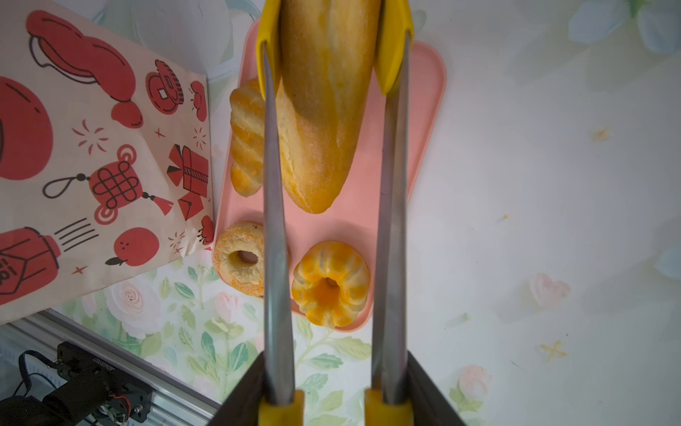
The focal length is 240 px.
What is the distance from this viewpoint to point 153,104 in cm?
21.8

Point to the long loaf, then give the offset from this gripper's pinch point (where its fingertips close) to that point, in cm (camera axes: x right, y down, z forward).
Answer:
(324, 110), offset (-0.6, -10.4, 2.7)

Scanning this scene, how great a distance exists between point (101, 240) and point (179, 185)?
80mm

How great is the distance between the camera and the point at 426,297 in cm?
28.0

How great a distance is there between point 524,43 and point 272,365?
31.5 cm

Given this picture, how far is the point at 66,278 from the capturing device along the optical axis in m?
0.177

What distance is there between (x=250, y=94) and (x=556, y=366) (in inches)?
16.59

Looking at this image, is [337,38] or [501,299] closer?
[337,38]

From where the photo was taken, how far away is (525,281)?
255 mm

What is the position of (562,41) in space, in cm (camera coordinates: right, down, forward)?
(20.7, -15.3, 21.6)

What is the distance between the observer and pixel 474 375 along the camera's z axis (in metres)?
0.284

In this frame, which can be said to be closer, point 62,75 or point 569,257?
point 62,75

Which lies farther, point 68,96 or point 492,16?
point 492,16

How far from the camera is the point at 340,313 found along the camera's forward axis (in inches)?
10.02

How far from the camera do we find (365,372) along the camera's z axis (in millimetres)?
314

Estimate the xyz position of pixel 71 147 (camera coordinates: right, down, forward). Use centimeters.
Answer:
(-18.6, -5.0, 16.8)

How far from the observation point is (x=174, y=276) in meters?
0.353

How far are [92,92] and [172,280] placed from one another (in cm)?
25.5
